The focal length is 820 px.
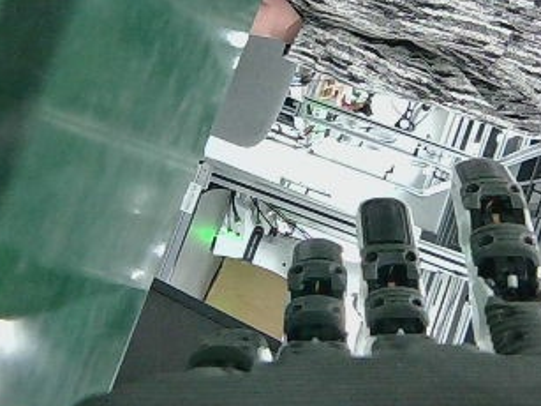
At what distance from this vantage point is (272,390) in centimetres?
10.5

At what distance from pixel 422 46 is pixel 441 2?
3.33 inches

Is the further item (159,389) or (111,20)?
(111,20)

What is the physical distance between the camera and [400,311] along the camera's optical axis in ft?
0.754

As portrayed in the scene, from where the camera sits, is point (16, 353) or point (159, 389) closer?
point (159, 389)

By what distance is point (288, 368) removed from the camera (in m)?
0.111

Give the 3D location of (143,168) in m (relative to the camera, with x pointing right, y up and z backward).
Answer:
(-0.033, 0.009, -0.217)

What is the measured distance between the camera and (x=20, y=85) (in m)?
0.117

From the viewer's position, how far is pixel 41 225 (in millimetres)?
149

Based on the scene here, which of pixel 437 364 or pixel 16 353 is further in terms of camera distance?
pixel 16 353

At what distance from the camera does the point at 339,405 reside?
0.101 metres

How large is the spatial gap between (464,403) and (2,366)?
3.72 inches

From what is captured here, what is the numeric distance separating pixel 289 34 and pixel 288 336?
3.710 ft

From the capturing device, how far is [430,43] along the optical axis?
1.276 meters

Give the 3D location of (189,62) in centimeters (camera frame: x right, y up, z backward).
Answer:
(-2.2, 3.9, -22.6)

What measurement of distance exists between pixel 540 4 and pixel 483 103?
19.2 cm

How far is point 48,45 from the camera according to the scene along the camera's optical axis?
12.0cm

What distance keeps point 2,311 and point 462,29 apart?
1.193 metres

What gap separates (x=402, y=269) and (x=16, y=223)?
0.422ft

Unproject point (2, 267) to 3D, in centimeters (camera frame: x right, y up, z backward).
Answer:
(-4.3, -1.0, -13.8)

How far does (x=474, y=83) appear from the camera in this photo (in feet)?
4.332
